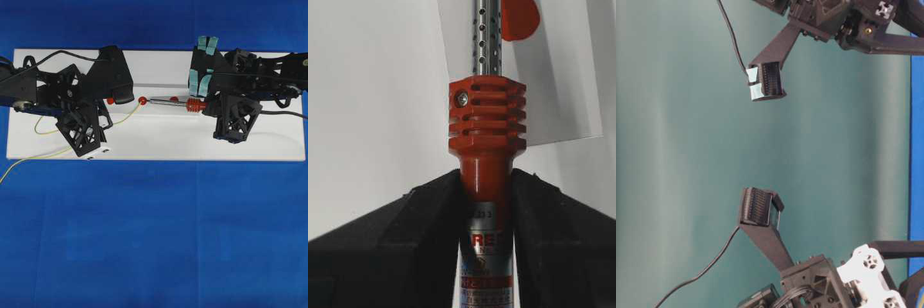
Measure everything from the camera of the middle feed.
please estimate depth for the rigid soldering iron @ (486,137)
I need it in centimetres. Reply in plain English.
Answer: Looks like 14.2 centimetres.
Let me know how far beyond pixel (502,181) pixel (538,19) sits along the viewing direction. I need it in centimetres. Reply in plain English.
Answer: Looks like 3.6 centimetres.
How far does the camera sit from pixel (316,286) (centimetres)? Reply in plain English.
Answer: It's about 7.3 centimetres away.
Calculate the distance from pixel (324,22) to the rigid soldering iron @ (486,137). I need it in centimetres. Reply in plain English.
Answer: Just about 10.5 centimetres.
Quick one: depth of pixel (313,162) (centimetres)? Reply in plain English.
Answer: Depth: 21.7 centimetres.
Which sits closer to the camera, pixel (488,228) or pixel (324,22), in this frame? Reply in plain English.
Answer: Pixel (488,228) is in front.
